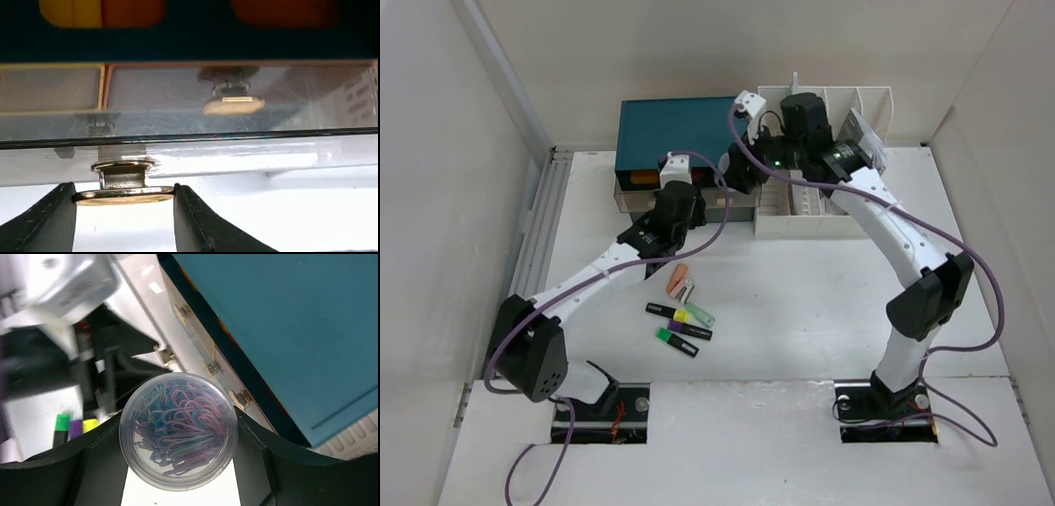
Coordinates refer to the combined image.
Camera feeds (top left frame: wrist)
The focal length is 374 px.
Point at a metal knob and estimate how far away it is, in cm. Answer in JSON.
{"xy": [123, 176], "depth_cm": 13.9}
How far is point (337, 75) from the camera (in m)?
0.24
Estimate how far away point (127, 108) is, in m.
0.26
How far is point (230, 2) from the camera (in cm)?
21.4
